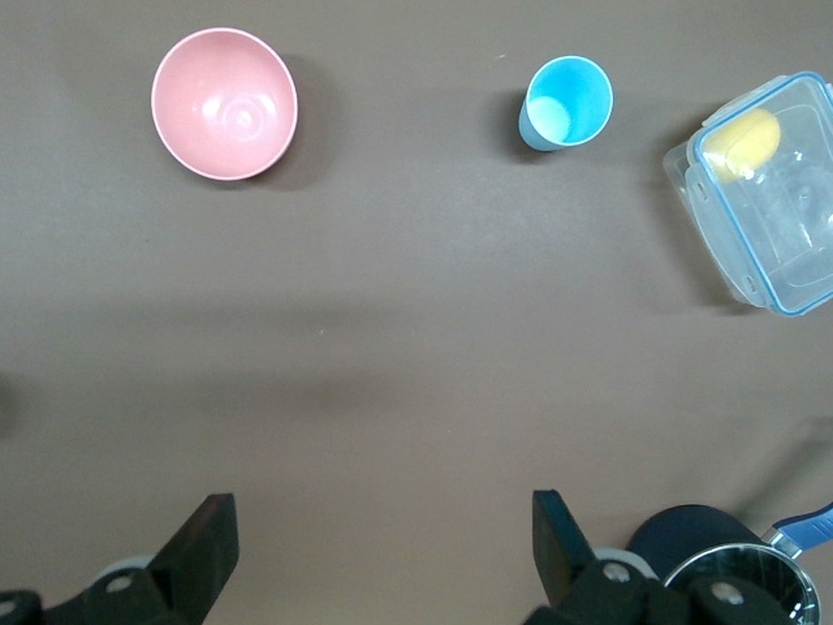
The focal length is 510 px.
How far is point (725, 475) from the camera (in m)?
0.573
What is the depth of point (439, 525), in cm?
57.4
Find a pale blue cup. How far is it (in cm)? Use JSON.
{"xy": [568, 103], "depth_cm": 50.6}
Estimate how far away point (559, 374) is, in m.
0.554
